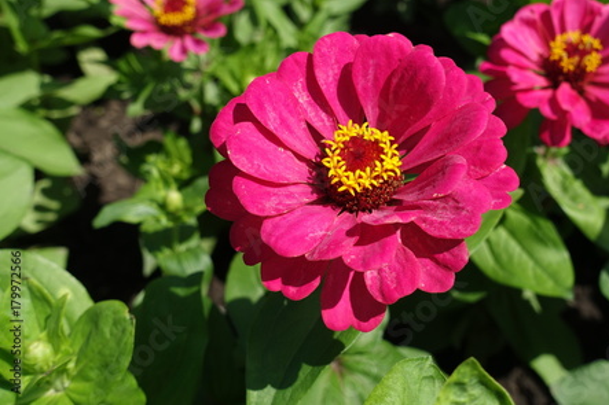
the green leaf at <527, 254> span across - 3 centimeters
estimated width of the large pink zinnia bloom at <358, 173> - 8 centimeters
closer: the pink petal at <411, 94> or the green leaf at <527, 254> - the pink petal
